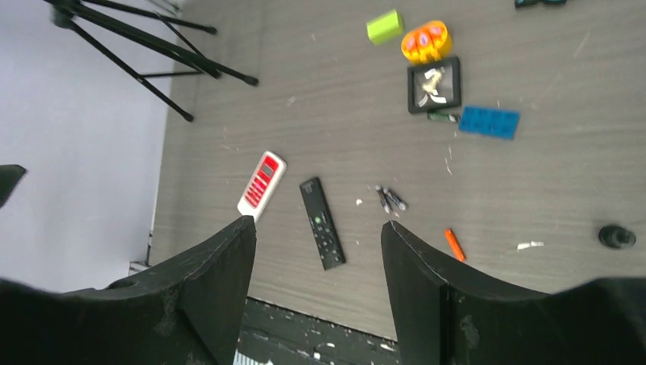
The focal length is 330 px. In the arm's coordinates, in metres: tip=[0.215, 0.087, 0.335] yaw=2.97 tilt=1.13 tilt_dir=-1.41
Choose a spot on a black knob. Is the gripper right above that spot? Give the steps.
Black knob: at (618, 239)
Spot straight below the gripper: (471, 226)
Offset right in the image ≈ 0.141 m
Offset up in the image ≈ -0.013 m
Image right, in the arm's axes = (cos(yaw), sin(yaw)) = (cos(2.97), sin(2.97)) = (-0.985, 0.171)
Image up, in the arm's axes = (-sin(yaw), cos(yaw)) = (-0.171, -0.985)
Move = offset right · image right + offset up · image up = 0.141 · (-0.985, 0.171) + (-0.013) · (-0.171, -0.985) = (-0.137, 0.037) m
New position = tip + move = (0.215, 0.087) + (-0.137, 0.037) = (0.078, 0.124) m
Length of the move = √((-0.137)² + 0.037²) = 0.142 m
Lined up (within 0.02 m)? 0.142 ≥ 0.02, so no
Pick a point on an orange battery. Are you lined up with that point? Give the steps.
Orange battery: at (449, 235)
Spot straight below the gripper: (471, 226)
Offset right in the image ≈ -0.027 m
Offset up in the image ≈ -0.011 m
Image right, in the arm's axes = (cos(yaw), sin(yaw)) = (cos(2.97), sin(2.97)) = (-0.985, 0.171)
Image up, in the arm's axes = (-sin(yaw), cos(yaw)) = (-0.171, -0.985)
Move = offset right · image right + offset up · image up = -0.027 · (-0.985, 0.171) + (-0.011) · (-0.171, -0.985) = (0.028, 0.006) m
New position = tip + move = (0.215, 0.087) + (0.028, 0.006) = (0.243, 0.093) m
Length of the move = √(0.028² + 0.006²) = 0.029 m
Lined up (within 0.02 m)? 0.029 ≥ 0.02, so no
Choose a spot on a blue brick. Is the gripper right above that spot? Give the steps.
Blue brick: at (490, 122)
Spot straight below the gripper: (471, 226)
Offset right in the image ≈ 0.033 m
Offset up in the image ≈ 0.128 m
Image right, in the arm's axes = (cos(yaw), sin(yaw)) = (cos(2.97), sin(2.97)) = (-0.985, 0.171)
Image up, in the arm's axes = (-sin(yaw), cos(yaw)) = (-0.171, -0.985)
Move = offset right · image right + offset up · image up = 0.033 · (-0.985, 0.171) + 0.128 · (-0.171, -0.985) = (-0.054, -0.120) m
New position = tip + move = (0.215, 0.087) + (-0.054, -0.120) = (0.161, -0.033) m
Length of the move = √((-0.054)² + (-0.120)²) = 0.132 m
Lined up (within 0.02 m)? 0.132 ≥ 0.02, so no
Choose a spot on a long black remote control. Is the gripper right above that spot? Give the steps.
Long black remote control: at (326, 237)
Spot straight below the gripper: (471, 226)
Offset right in the image ≈ -0.214 m
Offset up in the image ≈ -0.016 m
Image right, in the arm's axes = (cos(yaw), sin(yaw)) = (cos(2.97), sin(2.97)) = (-0.985, 0.171)
Image up, in the arm's axes = (-sin(yaw), cos(yaw)) = (-0.171, -0.985)
Move = offset right · image right + offset up · image up = -0.214 · (-0.985, 0.171) + (-0.016) · (-0.171, -0.985) = (0.214, -0.021) m
New position = tip + move = (0.215, 0.087) + (0.214, -0.021) = (0.429, 0.066) m
Length of the move = √(0.214² + (-0.021)²) = 0.215 m
Lined up (within 0.02 m)? 0.215 ≥ 0.02, so no
